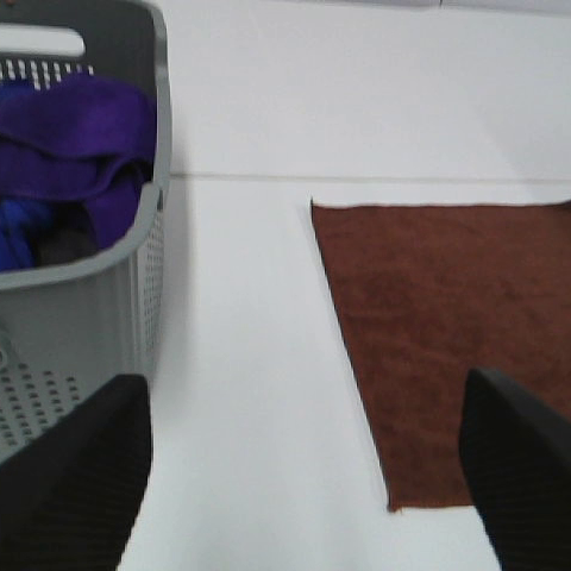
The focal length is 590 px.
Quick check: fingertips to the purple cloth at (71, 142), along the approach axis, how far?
The purple cloth at (71, 142): 0.366 meters.
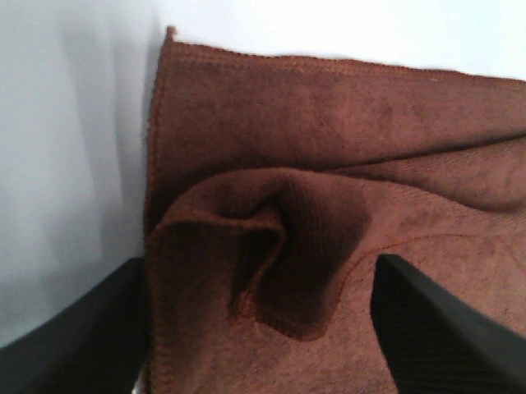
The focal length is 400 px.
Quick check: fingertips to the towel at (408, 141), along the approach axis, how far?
The towel at (408, 141): 0.074 meters.
